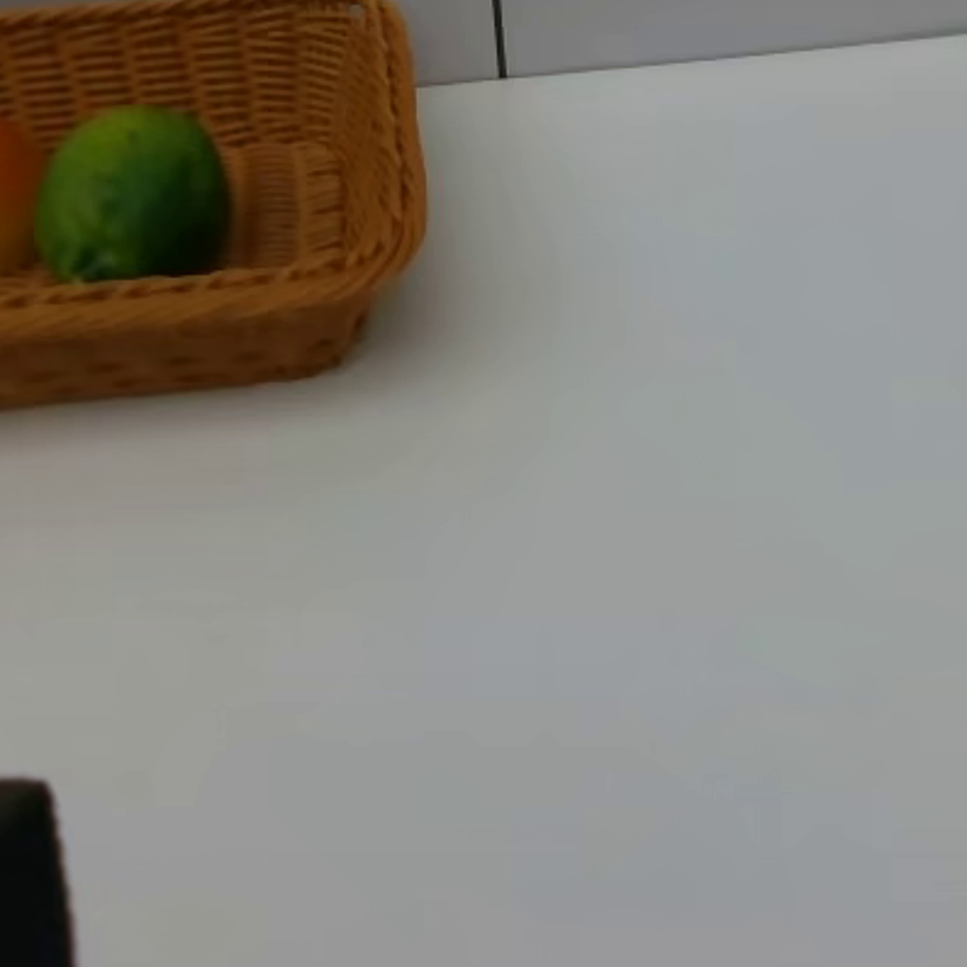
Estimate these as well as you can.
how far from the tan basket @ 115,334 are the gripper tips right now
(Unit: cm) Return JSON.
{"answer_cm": 38.5}
